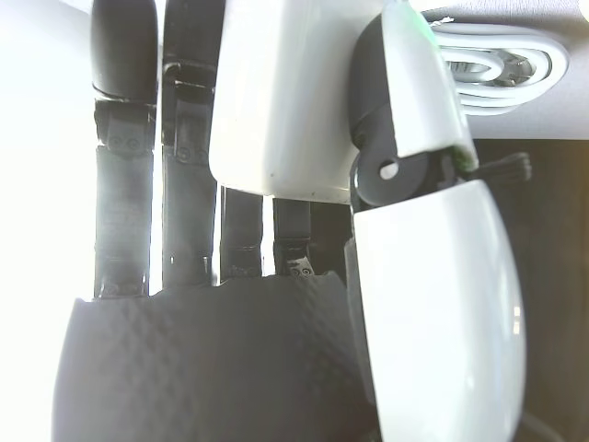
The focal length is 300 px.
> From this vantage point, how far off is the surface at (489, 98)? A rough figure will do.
The camera is 20 centimetres from the surface at (489, 98).
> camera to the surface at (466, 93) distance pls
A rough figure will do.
I'd estimate 20 centimetres.
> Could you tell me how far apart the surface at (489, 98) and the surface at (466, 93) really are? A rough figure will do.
Somewhere around 2 centimetres.
